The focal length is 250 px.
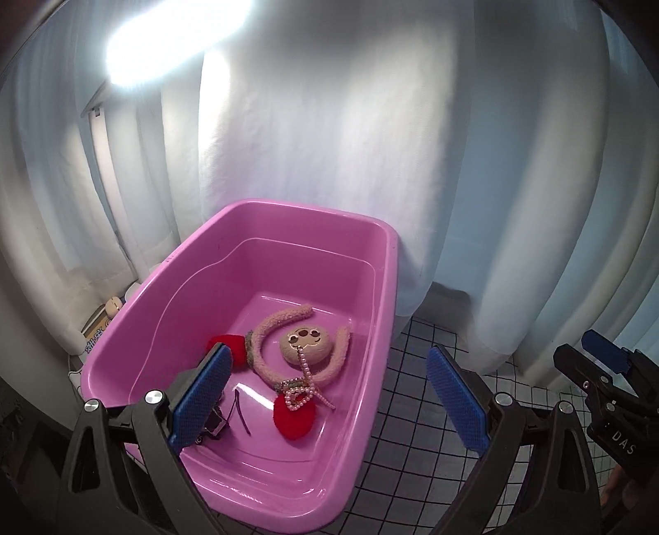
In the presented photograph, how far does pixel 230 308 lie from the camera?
39.3cm

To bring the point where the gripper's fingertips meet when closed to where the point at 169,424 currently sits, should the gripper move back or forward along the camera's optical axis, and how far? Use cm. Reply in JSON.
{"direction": "back", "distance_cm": 7.4}

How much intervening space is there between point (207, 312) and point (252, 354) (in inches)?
3.54

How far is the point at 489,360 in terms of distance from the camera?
1.104 feet

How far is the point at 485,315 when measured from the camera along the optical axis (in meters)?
0.325

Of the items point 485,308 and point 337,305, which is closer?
point 485,308

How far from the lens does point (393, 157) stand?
26.6 centimetres

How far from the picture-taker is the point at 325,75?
26.1cm

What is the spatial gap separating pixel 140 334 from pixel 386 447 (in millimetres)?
338

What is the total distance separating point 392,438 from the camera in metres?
0.290

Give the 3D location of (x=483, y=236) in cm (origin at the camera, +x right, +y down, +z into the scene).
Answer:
(22.9, -5.7, 32.6)

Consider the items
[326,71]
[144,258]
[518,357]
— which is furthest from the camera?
[144,258]

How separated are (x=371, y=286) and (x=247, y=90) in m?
0.320

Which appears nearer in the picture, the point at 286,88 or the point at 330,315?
the point at 286,88

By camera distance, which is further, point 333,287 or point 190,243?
point 333,287

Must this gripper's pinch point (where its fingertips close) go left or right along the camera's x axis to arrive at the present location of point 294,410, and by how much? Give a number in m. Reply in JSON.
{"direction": "left", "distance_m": 0.043}

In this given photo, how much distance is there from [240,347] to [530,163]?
463 millimetres

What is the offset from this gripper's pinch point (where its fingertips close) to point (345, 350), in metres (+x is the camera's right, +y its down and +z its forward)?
(0.024, 0.080, 0.242)

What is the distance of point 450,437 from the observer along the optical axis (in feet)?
0.935

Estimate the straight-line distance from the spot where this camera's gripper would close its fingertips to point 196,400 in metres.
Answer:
0.075

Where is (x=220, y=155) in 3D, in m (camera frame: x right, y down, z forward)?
(-0.146, -0.158, 0.288)

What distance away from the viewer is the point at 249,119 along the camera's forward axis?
280 millimetres

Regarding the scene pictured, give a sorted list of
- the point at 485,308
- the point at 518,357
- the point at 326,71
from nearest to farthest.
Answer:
1. the point at 326,71
2. the point at 485,308
3. the point at 518,357

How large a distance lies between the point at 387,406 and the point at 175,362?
0.301 m

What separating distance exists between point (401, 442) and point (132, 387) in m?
0.346

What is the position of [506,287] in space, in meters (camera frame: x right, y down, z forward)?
(0.235, 0.018, 0.278)

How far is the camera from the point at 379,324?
209 mm
